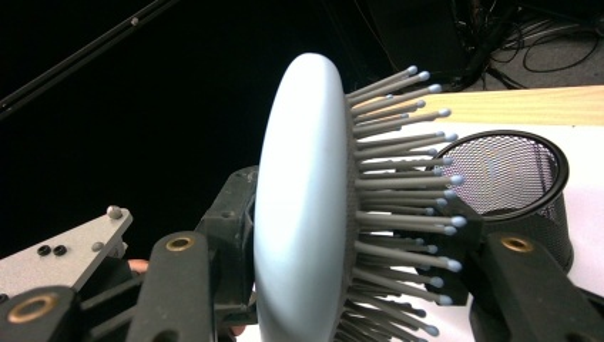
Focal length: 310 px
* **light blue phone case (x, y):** No light blue phone case in view
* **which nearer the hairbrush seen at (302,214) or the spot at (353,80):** hairbrush seen at (302,214)
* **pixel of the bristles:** (406,207)
